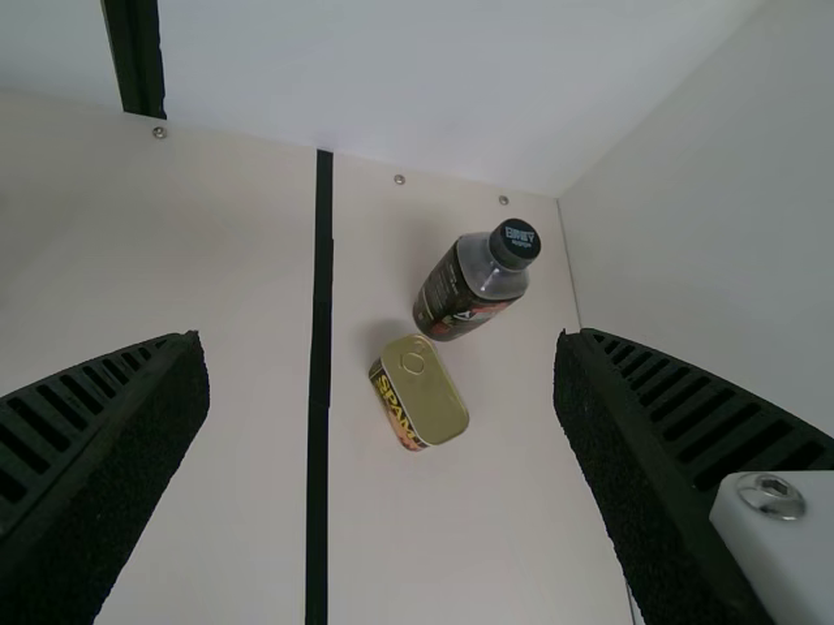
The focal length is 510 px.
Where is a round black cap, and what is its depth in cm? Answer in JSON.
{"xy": [514, 241], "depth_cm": 40.8}
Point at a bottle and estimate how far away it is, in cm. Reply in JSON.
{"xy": [478, 279], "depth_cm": 43.0}
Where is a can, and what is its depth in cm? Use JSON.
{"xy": [415, 389], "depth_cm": 45.4}
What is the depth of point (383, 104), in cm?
52.6
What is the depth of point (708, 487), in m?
0.07
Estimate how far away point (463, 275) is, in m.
0.44
